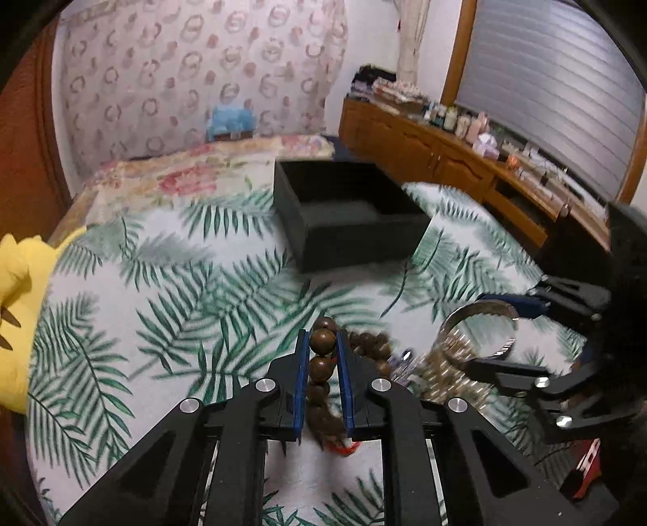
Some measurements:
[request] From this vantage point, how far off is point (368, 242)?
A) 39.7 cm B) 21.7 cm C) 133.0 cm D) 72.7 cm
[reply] B
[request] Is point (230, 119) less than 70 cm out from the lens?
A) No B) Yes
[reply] A
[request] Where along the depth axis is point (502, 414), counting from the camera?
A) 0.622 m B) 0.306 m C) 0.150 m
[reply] C
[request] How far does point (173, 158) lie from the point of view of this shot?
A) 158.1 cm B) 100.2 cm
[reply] B
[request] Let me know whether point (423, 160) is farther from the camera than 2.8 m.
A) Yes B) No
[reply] B
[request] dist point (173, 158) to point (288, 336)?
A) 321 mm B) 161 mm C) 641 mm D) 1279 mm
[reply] D
